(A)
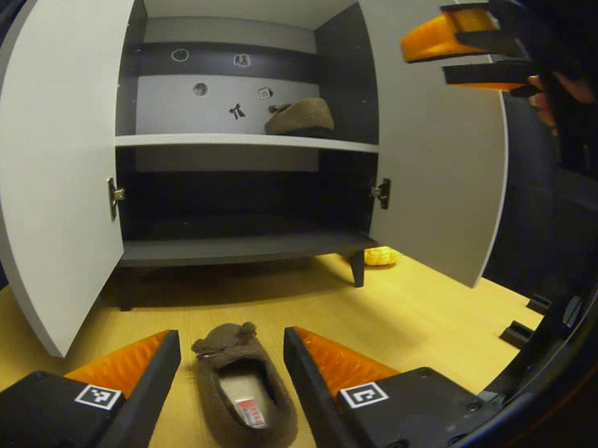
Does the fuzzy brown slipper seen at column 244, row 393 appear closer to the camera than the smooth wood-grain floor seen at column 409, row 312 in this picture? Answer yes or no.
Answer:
Yes
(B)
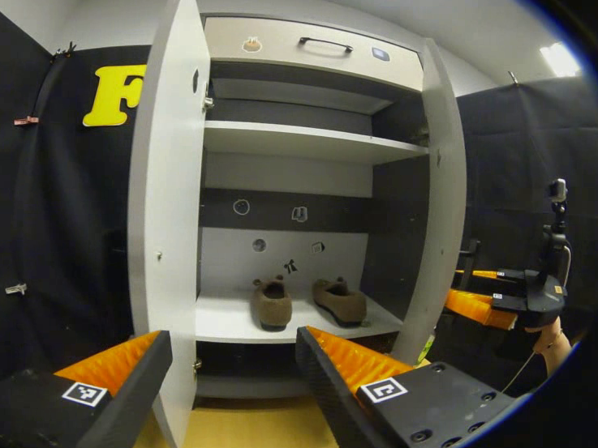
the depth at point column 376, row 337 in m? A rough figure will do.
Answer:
0.61 metres
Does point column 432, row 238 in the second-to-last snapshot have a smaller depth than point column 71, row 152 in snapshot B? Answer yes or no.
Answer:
Yes
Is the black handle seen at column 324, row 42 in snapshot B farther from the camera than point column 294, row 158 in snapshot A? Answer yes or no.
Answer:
No
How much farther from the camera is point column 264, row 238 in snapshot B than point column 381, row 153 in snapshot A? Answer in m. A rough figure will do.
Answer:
0.25 metres
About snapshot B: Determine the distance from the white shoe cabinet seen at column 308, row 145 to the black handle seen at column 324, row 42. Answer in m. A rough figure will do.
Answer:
0.28 metres
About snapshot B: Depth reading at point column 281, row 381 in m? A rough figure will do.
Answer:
0.54 metres
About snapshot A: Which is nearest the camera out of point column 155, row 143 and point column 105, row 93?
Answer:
Point column 105, row 93
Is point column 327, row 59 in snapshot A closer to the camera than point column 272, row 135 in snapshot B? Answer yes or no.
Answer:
No
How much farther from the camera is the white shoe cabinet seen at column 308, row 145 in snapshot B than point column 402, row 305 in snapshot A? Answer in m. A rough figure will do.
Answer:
0.08 metres
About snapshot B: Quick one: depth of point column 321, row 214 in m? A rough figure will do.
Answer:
0.75 metres
